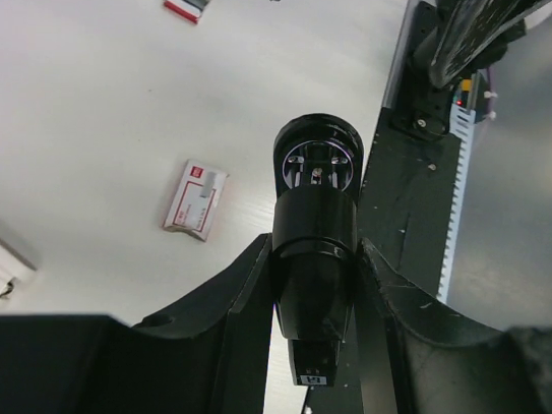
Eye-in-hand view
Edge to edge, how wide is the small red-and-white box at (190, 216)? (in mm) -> Roughly 37 millimetres.
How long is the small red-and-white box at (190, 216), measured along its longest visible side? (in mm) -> Roughly 64 millimetres.
